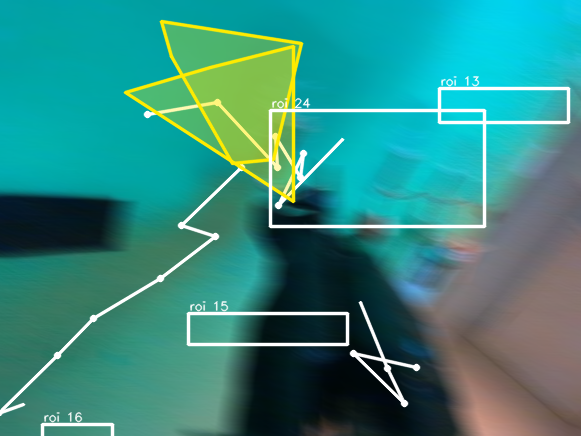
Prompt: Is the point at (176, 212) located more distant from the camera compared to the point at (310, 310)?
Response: Yes

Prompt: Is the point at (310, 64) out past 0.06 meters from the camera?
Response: Yes

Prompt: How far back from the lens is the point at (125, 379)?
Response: Roughly 0.145 meters.

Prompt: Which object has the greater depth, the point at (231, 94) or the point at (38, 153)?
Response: The point at (231, 94) sits farther back.

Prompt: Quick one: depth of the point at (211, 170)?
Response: Maybe 0.107 meters.

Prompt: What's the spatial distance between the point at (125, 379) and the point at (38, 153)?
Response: Close to 0.103 meters.

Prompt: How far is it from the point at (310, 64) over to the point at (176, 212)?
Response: approx 0.058 meters

